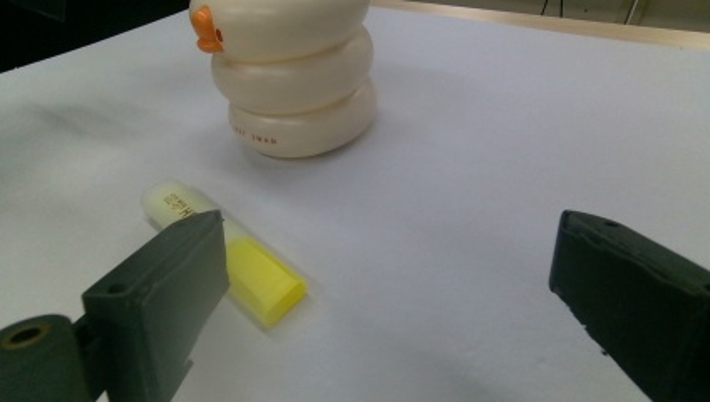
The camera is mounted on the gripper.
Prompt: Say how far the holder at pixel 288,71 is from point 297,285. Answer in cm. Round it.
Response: ~11 centimeters

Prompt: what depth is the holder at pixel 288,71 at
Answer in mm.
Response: About 194 millimeters from the camera.

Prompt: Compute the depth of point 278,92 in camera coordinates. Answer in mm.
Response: It's roughly 199 millimeters from the lens.

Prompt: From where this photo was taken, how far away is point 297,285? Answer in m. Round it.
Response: Point 297,285 sits about 0.15 meters away.

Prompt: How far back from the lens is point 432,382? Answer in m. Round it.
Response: I'd estimate 0.13 meters.

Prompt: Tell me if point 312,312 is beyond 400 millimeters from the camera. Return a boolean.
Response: false

